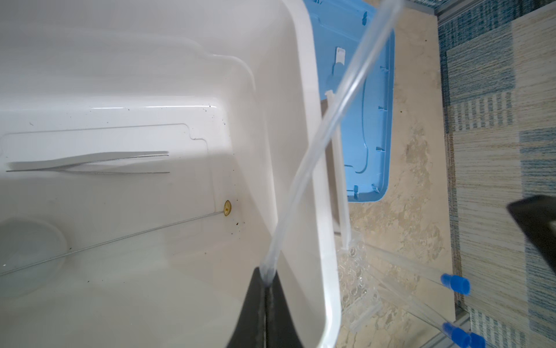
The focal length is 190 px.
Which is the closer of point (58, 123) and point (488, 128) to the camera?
point (58, 123)

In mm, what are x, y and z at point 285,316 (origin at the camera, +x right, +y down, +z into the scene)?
(6, 48, 66)

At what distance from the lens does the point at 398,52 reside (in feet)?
1.35

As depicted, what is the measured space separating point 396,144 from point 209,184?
38.5cm

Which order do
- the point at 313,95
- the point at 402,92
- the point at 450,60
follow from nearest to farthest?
the point at 313,95
the point at 402,92
the point at 450,60

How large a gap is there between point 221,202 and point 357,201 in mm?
243

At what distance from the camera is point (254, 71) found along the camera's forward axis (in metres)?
0.17

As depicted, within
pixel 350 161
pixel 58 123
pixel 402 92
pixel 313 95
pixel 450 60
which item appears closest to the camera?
pixel 313 95

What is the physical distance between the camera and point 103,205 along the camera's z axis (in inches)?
8.68

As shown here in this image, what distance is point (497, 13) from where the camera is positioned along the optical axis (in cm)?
42.0

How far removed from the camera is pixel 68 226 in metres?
0.21

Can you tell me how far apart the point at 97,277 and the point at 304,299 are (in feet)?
0.76

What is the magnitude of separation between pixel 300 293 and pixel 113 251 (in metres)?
0.21

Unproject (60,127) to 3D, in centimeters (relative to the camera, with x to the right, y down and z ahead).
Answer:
(-22.0, -4.0, 20.7)

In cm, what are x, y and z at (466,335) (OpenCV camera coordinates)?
(21.3, 16.6, 20.7)

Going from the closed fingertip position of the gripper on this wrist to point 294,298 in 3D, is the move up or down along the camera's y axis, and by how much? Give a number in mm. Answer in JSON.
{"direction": "down", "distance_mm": 47}

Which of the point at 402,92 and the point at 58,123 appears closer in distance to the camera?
the point at 58,123

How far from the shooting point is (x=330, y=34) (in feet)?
1.11

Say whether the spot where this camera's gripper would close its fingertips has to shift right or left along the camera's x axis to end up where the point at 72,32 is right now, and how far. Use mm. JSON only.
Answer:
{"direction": "left", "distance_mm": 120}

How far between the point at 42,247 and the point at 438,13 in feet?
2.77

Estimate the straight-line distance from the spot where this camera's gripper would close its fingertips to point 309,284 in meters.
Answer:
0.06

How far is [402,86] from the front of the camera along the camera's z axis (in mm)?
417

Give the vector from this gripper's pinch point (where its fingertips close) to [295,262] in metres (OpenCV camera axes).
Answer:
(0.024, 0.020, 0.061)

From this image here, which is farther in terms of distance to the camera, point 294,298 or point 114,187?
point 114,187

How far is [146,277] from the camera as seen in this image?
23.9 centimetres

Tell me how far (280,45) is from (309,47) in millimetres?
23

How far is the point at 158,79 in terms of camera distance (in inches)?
7.45
